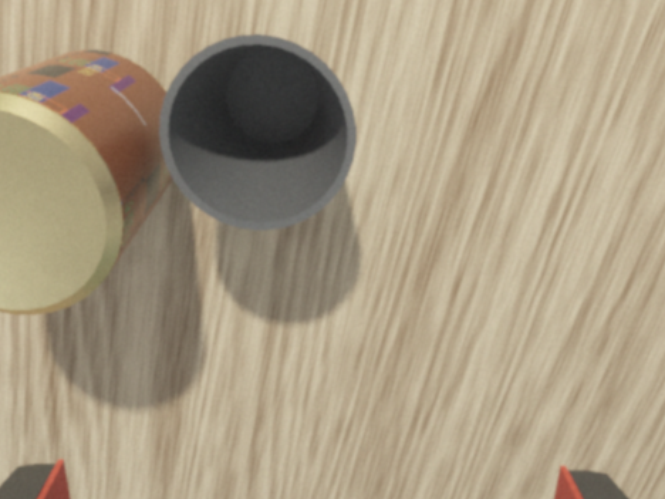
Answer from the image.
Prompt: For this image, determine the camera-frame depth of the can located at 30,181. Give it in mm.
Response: 200 millimetres

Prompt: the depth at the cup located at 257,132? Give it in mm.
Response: 303 millimetres

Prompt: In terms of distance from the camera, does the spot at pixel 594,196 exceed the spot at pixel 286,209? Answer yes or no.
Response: yes

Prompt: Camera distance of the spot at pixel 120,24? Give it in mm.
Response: 288 millimetres

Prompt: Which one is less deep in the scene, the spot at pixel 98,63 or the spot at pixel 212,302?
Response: the spot at pixel 98,63

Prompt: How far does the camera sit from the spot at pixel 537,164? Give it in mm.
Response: 315 millimetres

